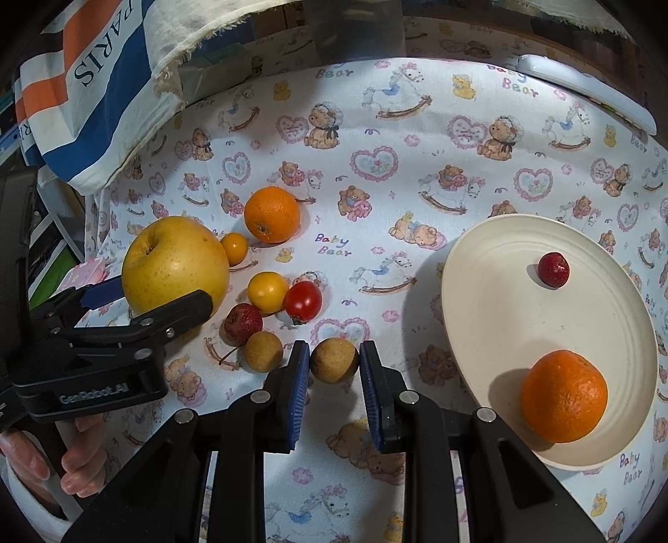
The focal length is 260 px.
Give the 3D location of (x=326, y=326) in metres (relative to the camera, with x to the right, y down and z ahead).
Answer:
(-0.005, 0.029, 0.165)

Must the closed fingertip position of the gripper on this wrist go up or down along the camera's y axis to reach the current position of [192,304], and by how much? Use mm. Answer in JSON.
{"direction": "up", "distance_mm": 24}

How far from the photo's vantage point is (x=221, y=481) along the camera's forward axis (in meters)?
0.041

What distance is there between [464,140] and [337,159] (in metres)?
0.100

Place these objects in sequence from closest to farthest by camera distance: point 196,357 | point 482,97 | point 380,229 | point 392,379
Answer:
point 392,379
point 482,97
point 196,357
point 380,229

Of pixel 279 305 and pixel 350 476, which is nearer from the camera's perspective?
pixel 350 476

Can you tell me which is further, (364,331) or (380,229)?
(380,229)

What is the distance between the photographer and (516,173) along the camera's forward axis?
0.148 metres

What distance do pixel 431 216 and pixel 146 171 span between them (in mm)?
335

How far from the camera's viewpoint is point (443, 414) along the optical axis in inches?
2.60

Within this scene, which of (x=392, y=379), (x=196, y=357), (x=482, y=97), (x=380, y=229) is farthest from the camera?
(x=380, y=229)

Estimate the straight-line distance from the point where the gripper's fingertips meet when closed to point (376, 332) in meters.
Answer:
0.037

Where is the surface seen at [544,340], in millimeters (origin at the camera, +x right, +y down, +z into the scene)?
(133, 37, 119)

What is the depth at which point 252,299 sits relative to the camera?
0.539 ft

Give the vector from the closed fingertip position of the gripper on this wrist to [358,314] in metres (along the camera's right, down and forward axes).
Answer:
(0.015, -0.015, 0.038)

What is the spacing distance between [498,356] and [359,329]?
0.289 ft

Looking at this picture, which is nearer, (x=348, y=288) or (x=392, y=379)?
(x=392, y=379)

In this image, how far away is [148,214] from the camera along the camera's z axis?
0.942 ft

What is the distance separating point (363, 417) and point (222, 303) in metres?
0.138

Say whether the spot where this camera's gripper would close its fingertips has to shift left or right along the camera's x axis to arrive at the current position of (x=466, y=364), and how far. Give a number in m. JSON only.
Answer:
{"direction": "right", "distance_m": 0.062}

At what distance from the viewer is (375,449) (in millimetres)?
108

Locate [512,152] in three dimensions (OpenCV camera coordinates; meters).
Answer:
(0.131, -0.096, 0.138)

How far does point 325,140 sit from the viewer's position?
0.177 m

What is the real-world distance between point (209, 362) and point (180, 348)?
3.4 cm

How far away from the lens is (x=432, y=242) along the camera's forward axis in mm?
202

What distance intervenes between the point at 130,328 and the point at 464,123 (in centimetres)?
22.8

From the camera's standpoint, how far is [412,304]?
0.541 feet
